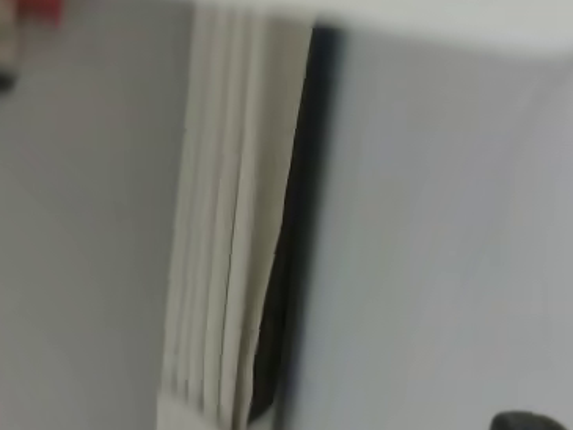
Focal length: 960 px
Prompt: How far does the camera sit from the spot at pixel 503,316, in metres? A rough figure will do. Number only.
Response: 0.75

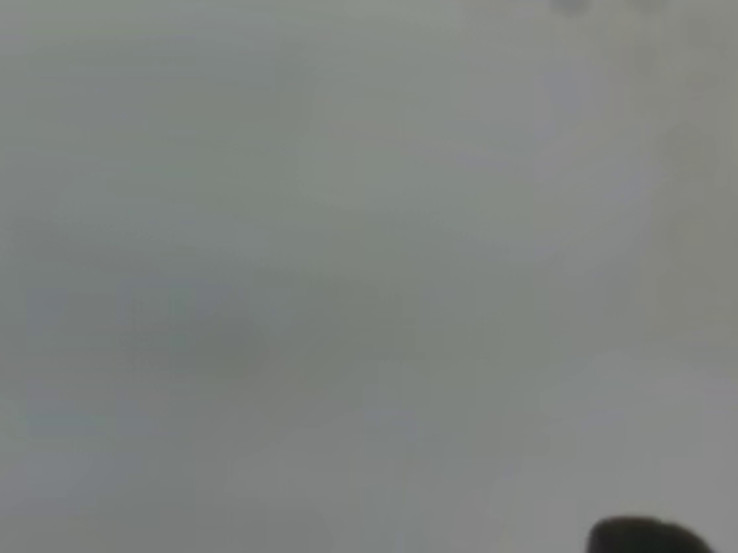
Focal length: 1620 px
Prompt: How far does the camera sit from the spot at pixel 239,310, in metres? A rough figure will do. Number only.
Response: 0.51

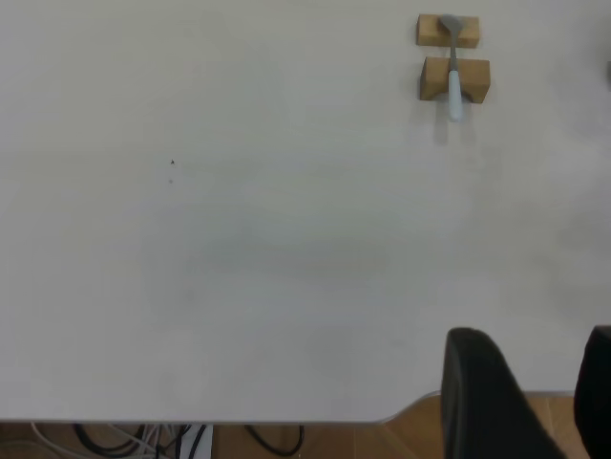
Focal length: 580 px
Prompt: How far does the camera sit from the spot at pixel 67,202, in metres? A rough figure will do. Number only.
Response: 0.53

